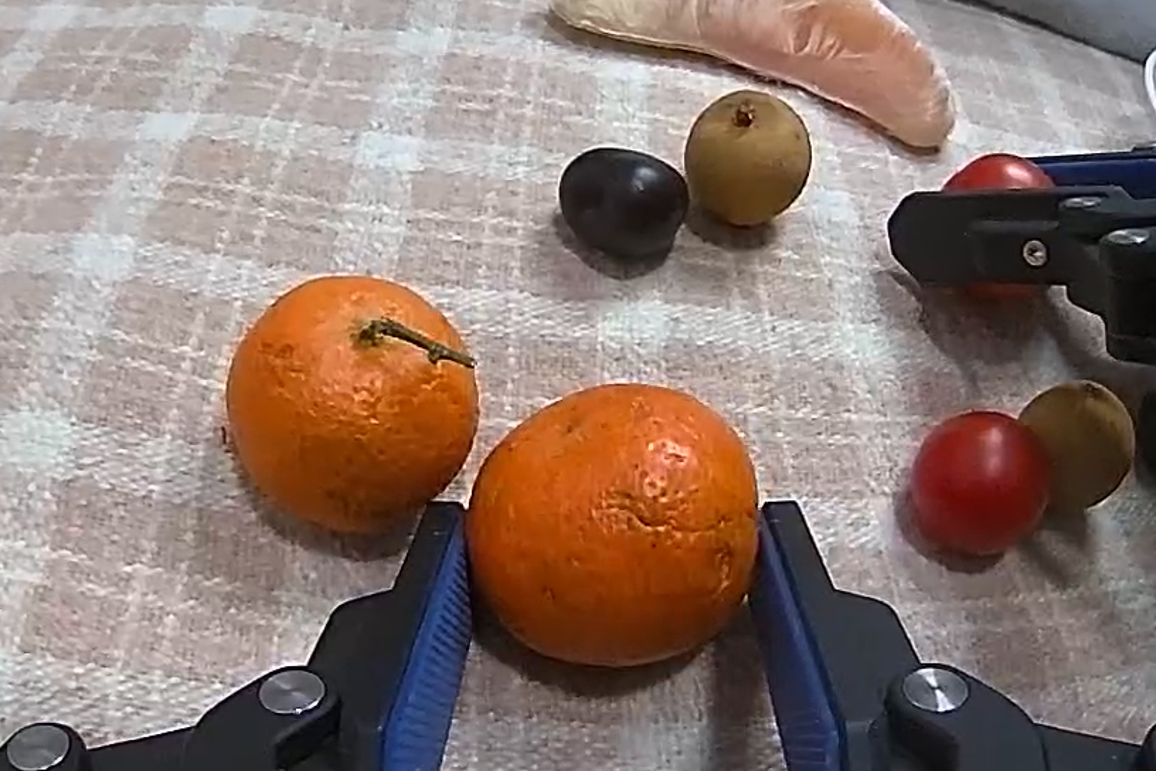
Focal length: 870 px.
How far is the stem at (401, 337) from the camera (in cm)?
11.7
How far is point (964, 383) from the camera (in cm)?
17.2
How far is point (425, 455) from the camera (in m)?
0.113
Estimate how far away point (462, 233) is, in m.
0.165
